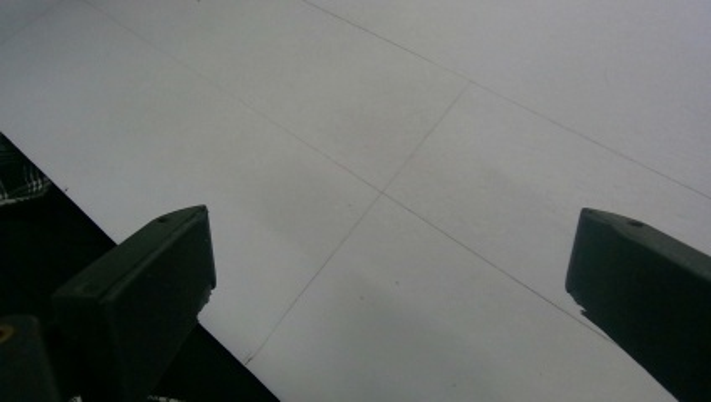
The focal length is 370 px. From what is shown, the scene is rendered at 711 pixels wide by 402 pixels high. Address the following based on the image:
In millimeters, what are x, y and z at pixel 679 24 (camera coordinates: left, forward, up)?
(-202, 226, 110)

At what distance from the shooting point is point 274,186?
0.207 m

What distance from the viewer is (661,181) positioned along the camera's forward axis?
189mm

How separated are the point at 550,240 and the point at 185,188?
20.1 cm

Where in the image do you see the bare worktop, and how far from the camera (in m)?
(403, 151), 0.209 m

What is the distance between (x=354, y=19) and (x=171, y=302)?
0.770ft

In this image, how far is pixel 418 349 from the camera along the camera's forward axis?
16.8 cm

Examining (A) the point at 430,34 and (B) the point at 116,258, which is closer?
(B) the point at 116,258

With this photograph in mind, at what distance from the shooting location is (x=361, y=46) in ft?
0.796

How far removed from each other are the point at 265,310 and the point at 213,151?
10.2 cm

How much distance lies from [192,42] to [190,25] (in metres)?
0.017

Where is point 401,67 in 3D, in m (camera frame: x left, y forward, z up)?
(-0.030, 0.233, 0.085)

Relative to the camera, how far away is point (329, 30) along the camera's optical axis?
0.250m

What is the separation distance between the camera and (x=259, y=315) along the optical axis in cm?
18.0

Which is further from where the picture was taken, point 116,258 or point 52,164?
point 52,164

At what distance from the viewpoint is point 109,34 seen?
0.268 m

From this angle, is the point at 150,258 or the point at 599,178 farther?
the point at 599,178

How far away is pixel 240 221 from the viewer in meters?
0.201
